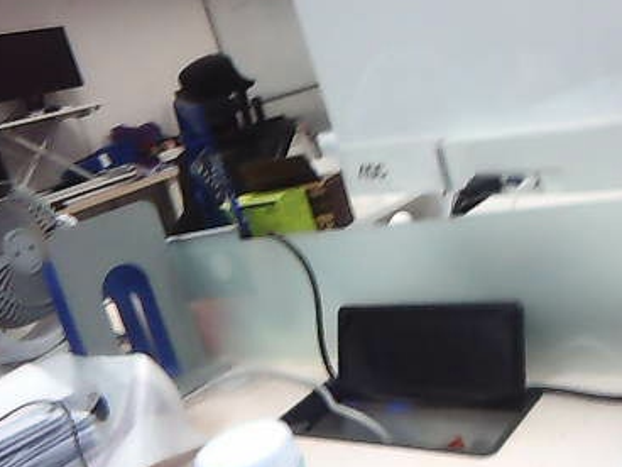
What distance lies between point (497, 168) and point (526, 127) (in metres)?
0.063

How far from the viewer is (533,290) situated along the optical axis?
27.59 inches

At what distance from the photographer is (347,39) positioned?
0.984 m

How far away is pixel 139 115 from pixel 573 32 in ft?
12.183

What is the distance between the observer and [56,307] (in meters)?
0.923

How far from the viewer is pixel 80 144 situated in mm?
4006

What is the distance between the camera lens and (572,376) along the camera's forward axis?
0.689 m

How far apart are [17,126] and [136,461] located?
129.24 inches

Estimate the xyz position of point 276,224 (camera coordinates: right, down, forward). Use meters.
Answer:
(-0.051, -0.014, 1.154)

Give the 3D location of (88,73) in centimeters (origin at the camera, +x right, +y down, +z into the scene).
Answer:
(-112.6, -81.3, 407.3)

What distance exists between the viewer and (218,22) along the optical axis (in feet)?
15.149

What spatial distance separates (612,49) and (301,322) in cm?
45.1

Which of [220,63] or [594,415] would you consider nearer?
[594,415]

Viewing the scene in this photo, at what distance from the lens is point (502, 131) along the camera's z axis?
0.840 m

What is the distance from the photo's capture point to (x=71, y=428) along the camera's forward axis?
0.774m

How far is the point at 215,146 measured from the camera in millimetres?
1104

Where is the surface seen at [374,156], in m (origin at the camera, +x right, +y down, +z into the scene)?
(0.086, -0.104, 1.041)

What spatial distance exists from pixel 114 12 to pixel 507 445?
4.004 meters

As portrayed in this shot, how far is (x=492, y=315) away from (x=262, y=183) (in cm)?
55.4

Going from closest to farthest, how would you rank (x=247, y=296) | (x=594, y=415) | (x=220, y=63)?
(x=594, y=415), (x=247, y=296), (x=220, y=63)

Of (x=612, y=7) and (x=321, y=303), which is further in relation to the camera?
(x=321, y=303)

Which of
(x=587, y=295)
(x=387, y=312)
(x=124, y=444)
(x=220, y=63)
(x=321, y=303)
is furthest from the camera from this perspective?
(x=220, y=63)

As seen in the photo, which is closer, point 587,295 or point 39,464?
point 587,295
